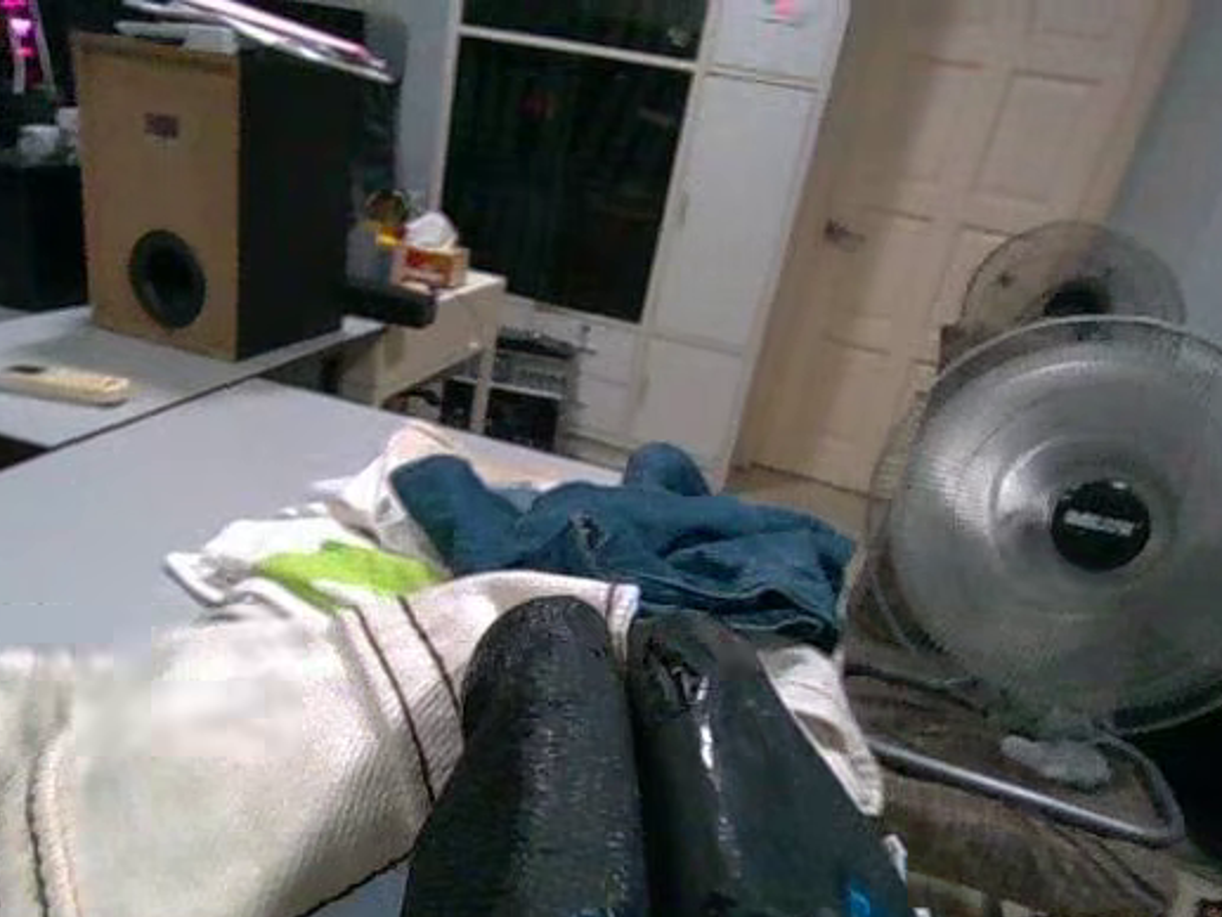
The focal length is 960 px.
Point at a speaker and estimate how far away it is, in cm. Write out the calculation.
Location: (237, 135)
Opposite edges: (193, 348), (218, 56)
Apparent size = √((218 - 193)² + (348 - 56)²) = 293 px
Real size ≈ 32.4 cm
Distance = focal length × real size / apparent size = 960 × 32.4 / 293 = 106.2 cm
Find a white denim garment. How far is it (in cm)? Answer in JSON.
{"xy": [60, 875], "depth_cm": 10.3}
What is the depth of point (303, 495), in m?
0.854
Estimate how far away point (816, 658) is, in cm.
60.9
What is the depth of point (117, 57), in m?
1.040
